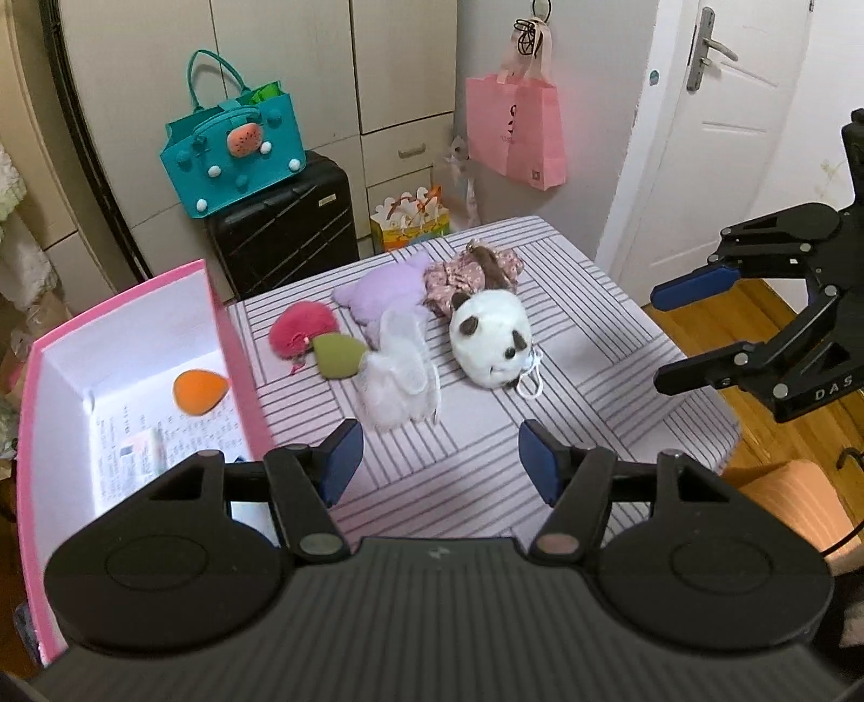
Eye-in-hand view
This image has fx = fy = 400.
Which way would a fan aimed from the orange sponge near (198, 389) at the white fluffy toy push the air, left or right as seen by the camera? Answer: Right.
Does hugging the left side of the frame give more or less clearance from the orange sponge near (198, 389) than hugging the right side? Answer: Less.
